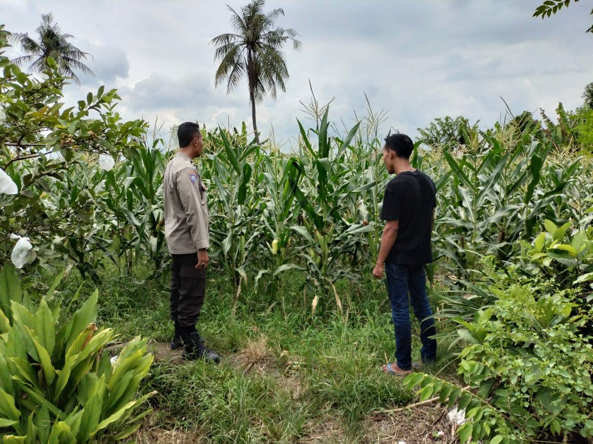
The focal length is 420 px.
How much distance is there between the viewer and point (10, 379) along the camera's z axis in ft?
7.54

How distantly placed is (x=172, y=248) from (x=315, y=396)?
63.7 inches

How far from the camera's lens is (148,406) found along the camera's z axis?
298cm

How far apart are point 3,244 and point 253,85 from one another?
2910 cm

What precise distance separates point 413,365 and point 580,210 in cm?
189

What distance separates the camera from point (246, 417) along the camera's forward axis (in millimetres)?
2719

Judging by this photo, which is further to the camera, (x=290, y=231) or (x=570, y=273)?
(x=290, y=231)

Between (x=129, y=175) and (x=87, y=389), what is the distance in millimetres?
3169

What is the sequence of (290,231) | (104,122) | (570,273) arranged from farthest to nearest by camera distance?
(290,231) > (104,122) > (570,273)

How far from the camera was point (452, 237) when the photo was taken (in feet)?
12.9

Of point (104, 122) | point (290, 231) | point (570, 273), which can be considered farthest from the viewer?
point (290, 231)

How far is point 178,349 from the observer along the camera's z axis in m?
3.63

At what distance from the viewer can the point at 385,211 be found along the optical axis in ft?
10.1

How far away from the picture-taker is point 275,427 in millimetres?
2645

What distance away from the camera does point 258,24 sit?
3109cm

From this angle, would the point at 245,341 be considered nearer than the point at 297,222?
Yes

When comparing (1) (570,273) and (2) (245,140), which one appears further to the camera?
(2) (245,140)

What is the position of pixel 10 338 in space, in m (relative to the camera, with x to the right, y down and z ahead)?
(-1.68, 0.68, 2.44)

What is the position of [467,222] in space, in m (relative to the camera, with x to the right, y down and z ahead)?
(1.57, 0.00, 3.82)

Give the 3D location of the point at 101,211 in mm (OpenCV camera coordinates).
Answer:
(-2414, -133, 5145)

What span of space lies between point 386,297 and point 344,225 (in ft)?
2.86

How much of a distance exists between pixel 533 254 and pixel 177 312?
285 centimetres

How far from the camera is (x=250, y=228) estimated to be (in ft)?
15.4
